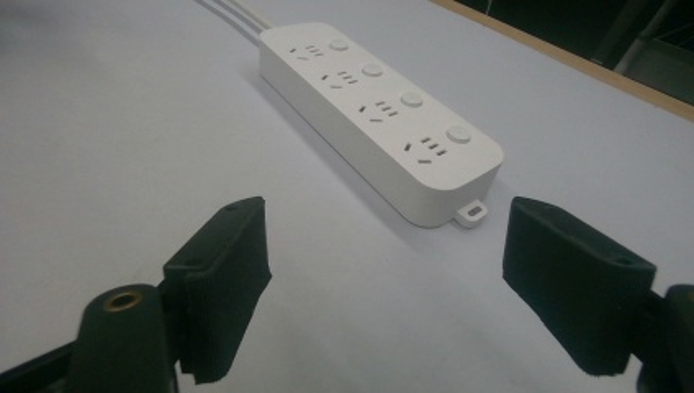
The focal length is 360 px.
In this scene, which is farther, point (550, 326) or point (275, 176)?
point (275, 176)

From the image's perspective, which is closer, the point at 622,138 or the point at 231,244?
the point at 231,244

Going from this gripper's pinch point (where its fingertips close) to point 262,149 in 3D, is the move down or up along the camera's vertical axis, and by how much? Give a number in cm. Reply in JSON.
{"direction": "up", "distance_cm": 3.7}

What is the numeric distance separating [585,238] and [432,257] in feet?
0.392

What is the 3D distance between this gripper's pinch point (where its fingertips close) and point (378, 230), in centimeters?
8.8

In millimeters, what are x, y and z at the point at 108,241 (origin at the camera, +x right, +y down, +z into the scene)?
(-116, 22, 172)

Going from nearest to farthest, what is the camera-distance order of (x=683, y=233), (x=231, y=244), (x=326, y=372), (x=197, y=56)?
(x=231, y=244), (x=326, y=372), (x=683, y=233), (x=197, y=56)

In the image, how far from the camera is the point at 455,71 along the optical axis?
1.122ft

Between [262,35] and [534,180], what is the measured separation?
0.227m

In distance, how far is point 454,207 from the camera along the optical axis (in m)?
0.196

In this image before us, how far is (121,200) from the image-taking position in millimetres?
190

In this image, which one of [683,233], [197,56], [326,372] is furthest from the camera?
[197,56]

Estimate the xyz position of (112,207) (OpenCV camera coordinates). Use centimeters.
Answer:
(-12.4, 0.6, 18.6)

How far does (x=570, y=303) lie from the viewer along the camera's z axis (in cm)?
7.5

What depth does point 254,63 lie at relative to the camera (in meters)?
0.305

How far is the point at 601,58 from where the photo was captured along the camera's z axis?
5.252 ft

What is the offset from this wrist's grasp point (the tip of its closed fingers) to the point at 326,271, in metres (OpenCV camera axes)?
(-0.019, 0.031, 0.065)

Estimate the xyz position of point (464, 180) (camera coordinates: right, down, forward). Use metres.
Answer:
(0.062, -0.008, 0.187)

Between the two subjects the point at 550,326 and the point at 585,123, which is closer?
the point at 550,326

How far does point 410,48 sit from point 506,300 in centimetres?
27.6

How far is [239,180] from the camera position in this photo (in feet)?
0.692

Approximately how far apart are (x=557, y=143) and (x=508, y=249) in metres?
0.231

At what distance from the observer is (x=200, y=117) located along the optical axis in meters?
0.246

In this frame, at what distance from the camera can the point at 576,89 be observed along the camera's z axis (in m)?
0.351

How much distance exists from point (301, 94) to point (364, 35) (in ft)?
0.540

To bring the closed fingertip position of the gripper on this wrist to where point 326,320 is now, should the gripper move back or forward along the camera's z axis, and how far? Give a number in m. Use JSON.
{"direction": "forward", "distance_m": 0.048}

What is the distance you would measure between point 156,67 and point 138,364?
29.0 centimetres
